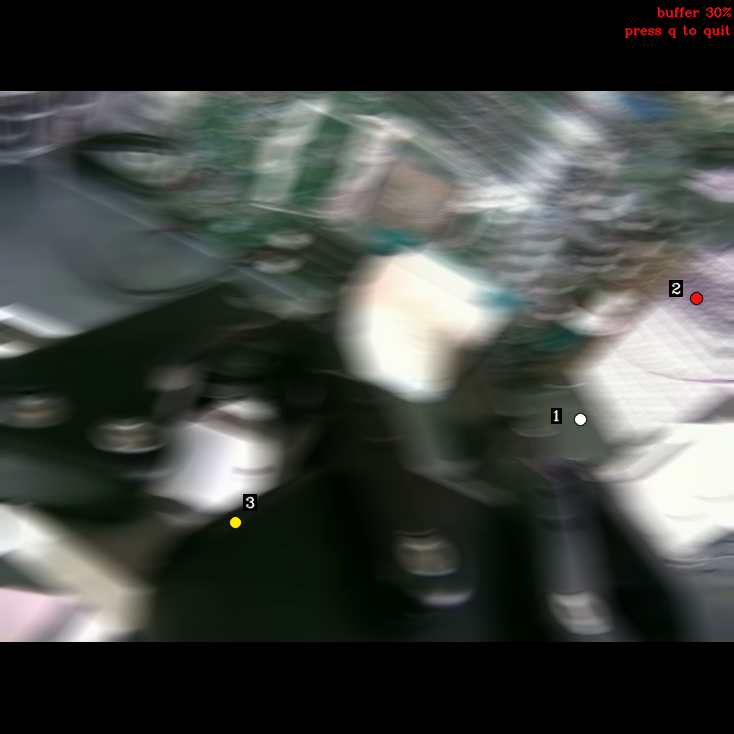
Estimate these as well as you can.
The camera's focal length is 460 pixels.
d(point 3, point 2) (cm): 30.3
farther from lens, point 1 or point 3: point 1
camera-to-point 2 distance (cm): 26.7
